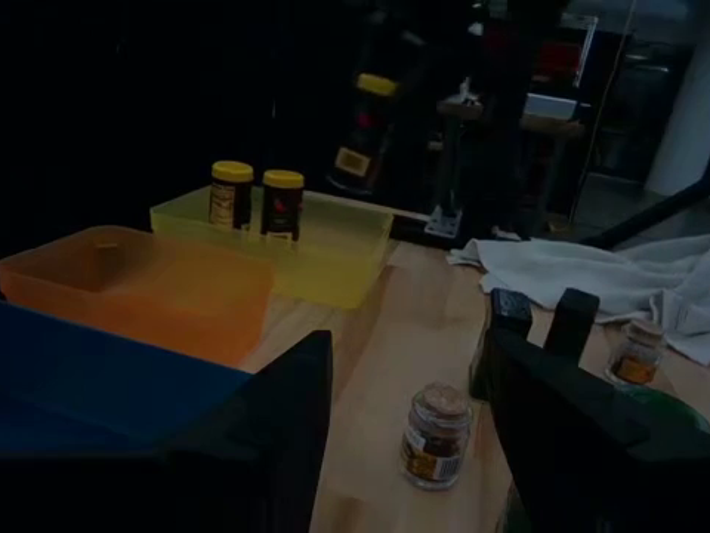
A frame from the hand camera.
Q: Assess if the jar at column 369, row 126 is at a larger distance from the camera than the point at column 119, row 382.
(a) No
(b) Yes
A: (b)
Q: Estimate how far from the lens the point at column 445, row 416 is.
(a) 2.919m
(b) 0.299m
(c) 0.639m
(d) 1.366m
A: (b)
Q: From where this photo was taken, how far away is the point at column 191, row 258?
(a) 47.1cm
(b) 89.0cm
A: (a)
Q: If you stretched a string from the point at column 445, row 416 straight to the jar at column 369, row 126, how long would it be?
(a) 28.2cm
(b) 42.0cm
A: (a)
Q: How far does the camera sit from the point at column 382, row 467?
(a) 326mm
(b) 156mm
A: (a)
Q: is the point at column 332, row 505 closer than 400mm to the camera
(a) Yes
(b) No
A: (a)
